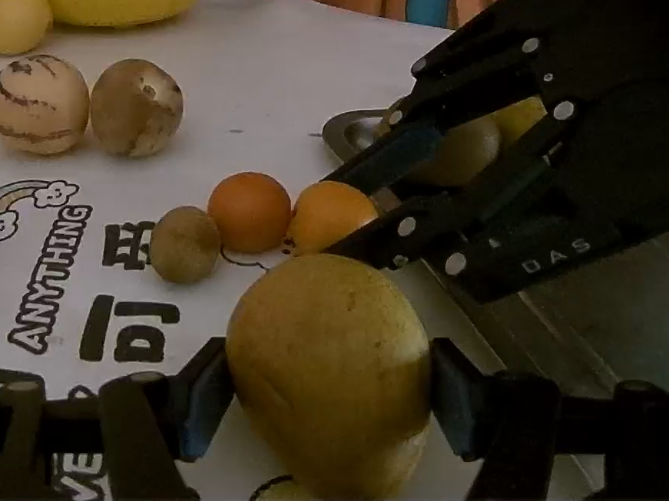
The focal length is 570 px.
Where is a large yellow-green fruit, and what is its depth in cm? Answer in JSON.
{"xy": [327, 358], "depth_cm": 12.9}
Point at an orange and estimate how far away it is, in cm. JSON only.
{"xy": [331, 211], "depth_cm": 21.2}
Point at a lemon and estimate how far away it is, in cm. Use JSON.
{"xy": [13, 18], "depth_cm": 35.0}
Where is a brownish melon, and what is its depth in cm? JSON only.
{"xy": [136, 107], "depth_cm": 25.6}
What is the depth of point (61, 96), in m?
0.247
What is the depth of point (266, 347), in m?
0.135
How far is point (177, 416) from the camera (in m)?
0.107
